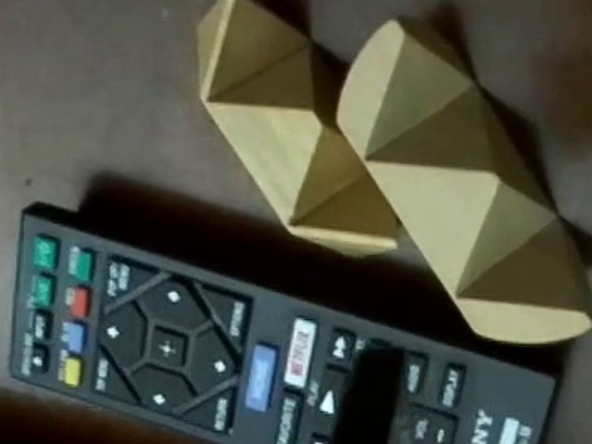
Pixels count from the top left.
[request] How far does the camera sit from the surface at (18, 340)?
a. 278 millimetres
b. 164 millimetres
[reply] a
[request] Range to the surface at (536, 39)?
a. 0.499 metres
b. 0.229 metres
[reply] b
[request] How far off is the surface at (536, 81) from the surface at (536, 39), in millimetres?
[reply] 9 millimetres
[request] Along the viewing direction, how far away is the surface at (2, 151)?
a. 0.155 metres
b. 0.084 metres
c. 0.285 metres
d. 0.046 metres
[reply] c
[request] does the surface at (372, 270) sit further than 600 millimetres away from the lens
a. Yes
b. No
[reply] b
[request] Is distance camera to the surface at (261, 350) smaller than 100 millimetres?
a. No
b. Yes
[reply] a
